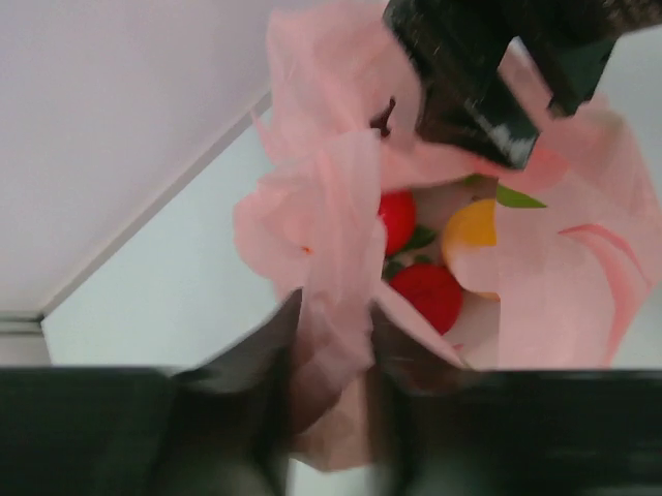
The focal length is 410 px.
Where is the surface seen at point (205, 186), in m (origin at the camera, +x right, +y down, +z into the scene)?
(-0.162, -0.075, 0.525)

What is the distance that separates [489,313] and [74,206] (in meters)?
0.49

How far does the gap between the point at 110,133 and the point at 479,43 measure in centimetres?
42.8

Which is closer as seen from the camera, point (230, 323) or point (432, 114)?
point (432, 114)

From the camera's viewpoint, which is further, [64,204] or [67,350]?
[67,350]

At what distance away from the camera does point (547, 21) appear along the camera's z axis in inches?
5.58

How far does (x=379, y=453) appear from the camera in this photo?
8.7 centimetres

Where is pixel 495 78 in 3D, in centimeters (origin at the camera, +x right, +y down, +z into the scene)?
(6.7, -6.7, 16.4)

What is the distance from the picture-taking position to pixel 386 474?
0.08 meters

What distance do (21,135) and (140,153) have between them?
11.8 centimetres

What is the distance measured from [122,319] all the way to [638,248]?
571 millimetres

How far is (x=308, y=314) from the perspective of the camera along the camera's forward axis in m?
0.13

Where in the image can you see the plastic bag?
[341, 186]

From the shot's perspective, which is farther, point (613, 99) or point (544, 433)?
point (613, 99)

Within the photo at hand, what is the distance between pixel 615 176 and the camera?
325 millimetres

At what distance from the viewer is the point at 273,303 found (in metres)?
0.45

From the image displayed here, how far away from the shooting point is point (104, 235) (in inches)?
22.09

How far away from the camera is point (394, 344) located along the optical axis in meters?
0.09
